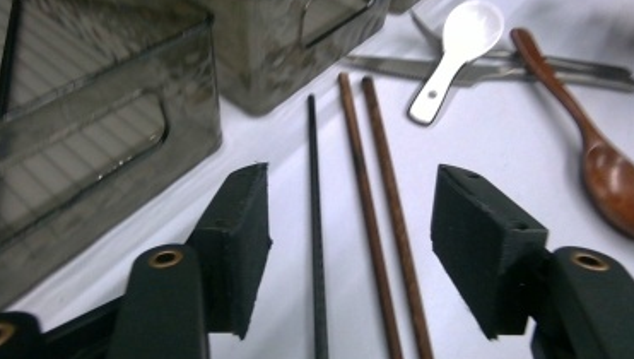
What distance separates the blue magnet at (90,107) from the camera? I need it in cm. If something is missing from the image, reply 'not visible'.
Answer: not visible
